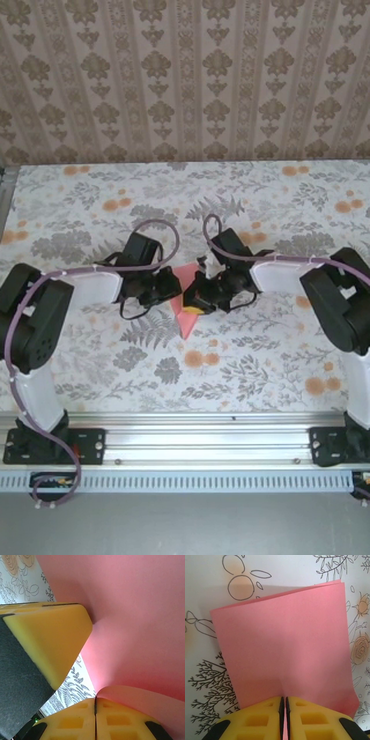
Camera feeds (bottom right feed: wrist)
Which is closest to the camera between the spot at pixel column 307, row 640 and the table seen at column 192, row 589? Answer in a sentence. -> The closer one is the table seen at column 192, row 589.
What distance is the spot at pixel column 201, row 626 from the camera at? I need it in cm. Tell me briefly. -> Close to 6.5 centimeters.
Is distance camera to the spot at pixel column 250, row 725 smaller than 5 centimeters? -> No.
